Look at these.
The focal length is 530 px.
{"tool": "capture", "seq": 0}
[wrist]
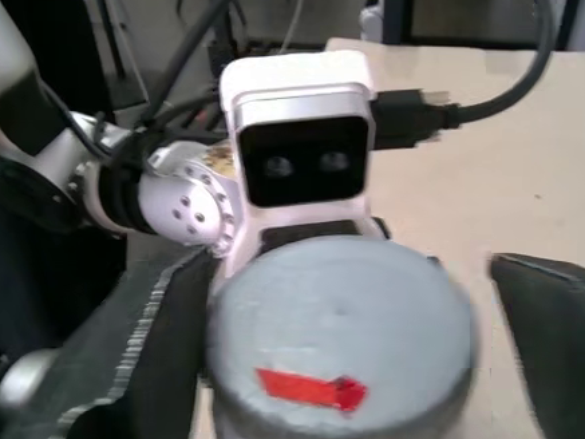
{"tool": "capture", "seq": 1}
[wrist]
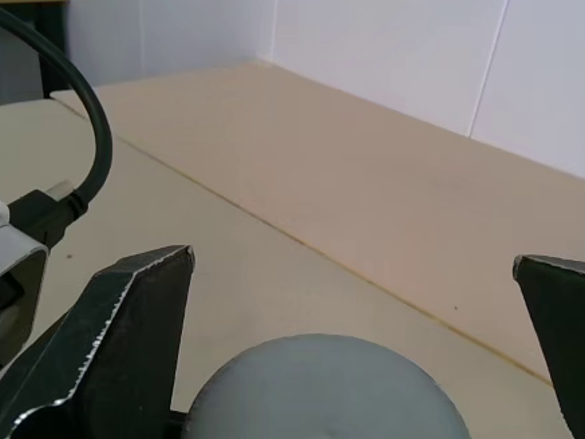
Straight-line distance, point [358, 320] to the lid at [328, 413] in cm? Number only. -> 29.2
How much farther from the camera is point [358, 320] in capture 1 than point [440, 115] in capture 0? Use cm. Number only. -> 20.3
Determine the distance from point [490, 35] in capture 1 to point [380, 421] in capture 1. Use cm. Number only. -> 70.9
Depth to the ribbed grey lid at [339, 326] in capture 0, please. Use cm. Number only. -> 8.8
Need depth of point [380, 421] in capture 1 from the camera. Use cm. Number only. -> 9.4
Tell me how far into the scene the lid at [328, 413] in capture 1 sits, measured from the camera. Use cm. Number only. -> 9.2
